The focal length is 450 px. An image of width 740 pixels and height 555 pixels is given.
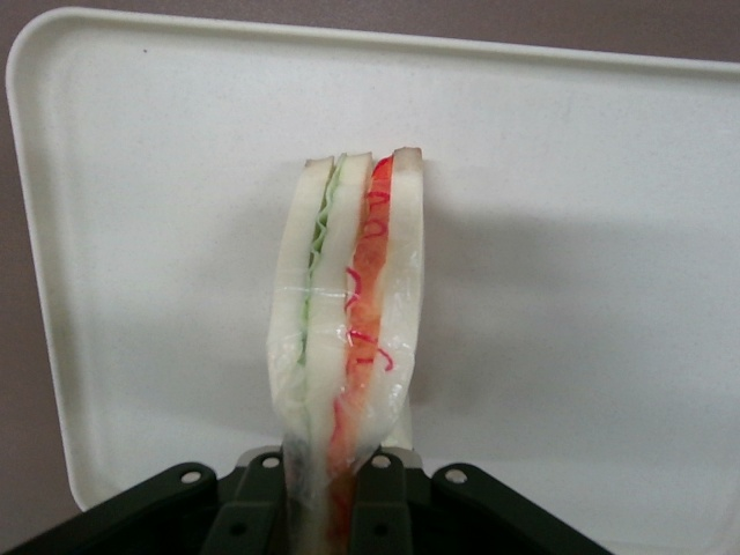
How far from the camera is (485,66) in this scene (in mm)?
184

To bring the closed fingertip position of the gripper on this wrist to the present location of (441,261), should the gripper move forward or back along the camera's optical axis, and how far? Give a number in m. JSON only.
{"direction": "forward", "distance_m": 0.047}

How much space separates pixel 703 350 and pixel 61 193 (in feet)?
1.03

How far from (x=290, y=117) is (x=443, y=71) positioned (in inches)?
2.65

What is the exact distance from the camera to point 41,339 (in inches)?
9.17

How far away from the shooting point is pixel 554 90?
0.609 ft

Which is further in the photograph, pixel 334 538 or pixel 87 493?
pixel 87 493

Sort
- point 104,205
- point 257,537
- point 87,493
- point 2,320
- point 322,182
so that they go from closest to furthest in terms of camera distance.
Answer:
point 257,537 < point 322,182 < point 104,205 < point 2,320 < point 87,493

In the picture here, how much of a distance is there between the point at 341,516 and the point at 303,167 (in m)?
0.14

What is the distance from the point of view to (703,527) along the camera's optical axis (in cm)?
25.0

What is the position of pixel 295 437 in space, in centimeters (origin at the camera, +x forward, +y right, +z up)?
(12.9, -2.2, -4.4)

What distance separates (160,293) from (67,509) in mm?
159

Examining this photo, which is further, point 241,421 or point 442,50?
point 241,421

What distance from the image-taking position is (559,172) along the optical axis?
196mm

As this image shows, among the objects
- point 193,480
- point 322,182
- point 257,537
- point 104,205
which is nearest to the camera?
point 257,537

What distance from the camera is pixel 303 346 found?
0.444 feet

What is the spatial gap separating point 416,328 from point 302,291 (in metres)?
0.04

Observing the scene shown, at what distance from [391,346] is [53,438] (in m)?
0.23

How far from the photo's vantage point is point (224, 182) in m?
0.20

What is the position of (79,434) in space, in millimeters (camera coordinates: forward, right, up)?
(244, -161, -82)

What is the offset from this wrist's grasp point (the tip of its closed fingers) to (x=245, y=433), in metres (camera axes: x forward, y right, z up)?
(0.080, -0.057, -0.029)

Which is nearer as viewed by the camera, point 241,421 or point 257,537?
point 257,537

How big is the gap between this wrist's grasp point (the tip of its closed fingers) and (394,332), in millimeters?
51

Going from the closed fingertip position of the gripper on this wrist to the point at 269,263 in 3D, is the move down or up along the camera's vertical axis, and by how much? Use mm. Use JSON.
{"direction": "up", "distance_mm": 62}

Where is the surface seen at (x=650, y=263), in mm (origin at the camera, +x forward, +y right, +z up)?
(206, 128, 10)

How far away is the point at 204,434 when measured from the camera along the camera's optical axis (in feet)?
0.80

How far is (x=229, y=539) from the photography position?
84 millimetres
